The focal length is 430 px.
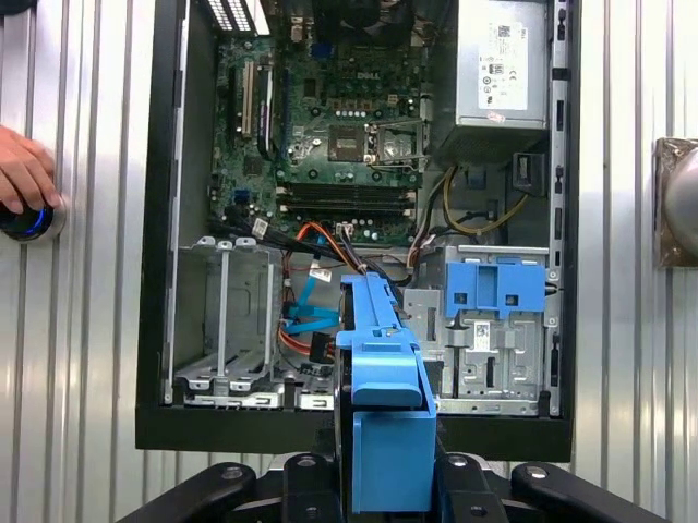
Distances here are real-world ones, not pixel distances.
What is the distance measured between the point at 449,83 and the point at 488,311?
0.700 feet

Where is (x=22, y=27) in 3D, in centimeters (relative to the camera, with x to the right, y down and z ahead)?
(-40.5, -29.8, 53.5)

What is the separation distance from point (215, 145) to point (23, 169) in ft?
0.70

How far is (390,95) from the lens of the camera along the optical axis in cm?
50.0

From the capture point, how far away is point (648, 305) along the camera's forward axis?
528 mm

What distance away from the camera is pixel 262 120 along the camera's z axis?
0.44 meters

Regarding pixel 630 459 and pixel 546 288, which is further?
pixel 630 459

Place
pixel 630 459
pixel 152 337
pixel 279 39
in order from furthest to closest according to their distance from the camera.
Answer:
1. pixel 630 459
2. pixel 279 39
3. pixel 152 337

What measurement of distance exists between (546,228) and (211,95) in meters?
0.38

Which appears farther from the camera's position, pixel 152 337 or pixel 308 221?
pixel 308 221

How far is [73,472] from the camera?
52.0 centimetres

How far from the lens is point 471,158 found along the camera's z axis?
1.527 feet

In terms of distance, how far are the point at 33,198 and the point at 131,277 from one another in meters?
0.14

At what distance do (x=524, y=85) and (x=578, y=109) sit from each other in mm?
50

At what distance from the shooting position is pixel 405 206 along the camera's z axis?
49.4 centimetres

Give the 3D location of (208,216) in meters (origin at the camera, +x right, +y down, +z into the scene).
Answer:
(-0.157, -0.057, 0.492)

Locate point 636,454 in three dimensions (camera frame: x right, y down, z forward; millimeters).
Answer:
(356, 232, 525)

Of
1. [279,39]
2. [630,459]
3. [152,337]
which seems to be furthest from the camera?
[630,459]

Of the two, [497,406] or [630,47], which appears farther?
[630,47]

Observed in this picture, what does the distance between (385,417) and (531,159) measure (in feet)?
1.09

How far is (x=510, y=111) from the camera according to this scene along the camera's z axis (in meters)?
0.37

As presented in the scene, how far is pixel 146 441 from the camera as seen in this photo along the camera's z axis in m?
0.35

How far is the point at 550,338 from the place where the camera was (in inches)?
14.05
